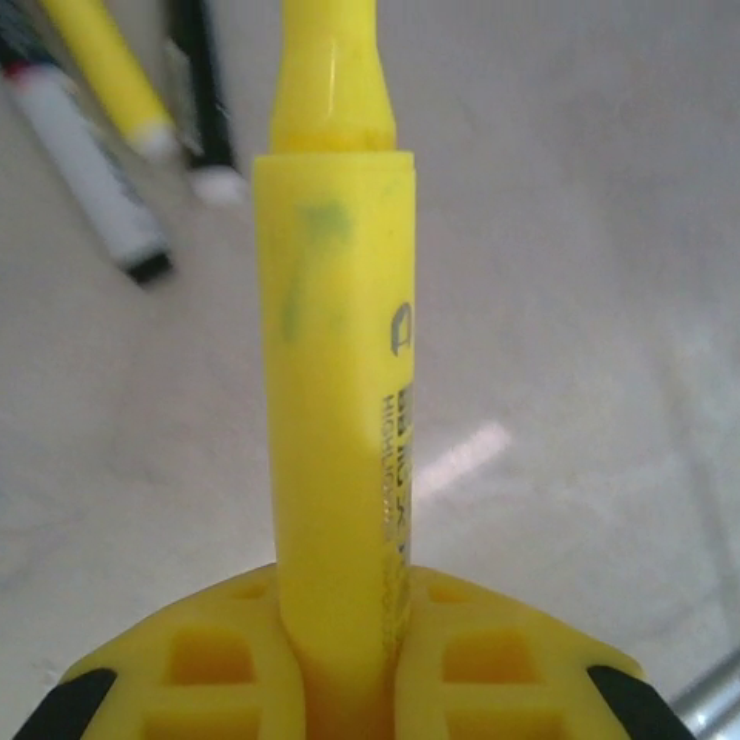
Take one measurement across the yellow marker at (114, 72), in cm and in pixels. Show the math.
Actual size ≈ 1.5 cm
Edge pixels: (91, 87), (136, 60)
Size in pixels = √((136 − 91)² + (87 − 60)²) = 52 px
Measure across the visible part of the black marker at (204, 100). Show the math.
Actual size ≈ 1.5 cm
Edge pixels: (173, 107), (222, 97)
Size in pixels = √((222 − 173)² + (107 − 97)²) = 50 px
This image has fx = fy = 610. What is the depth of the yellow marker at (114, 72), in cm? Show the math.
Distance from the camera = focal length × actual size / size in pixels = 610 × 1.5 / 52 = 17.6 cm
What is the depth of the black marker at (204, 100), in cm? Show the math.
Distance from the camera = focal length × actual size / size in pixels = 610 × 1.5 / 50 = 18.3 cm
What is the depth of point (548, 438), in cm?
24.1
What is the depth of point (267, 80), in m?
0.199
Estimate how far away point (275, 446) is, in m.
0.062
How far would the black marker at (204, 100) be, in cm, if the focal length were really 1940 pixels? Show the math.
Distance from the camera = focal length × actual size / size in pixels = 1940 × 1.5 / 50 = 58.2 cm
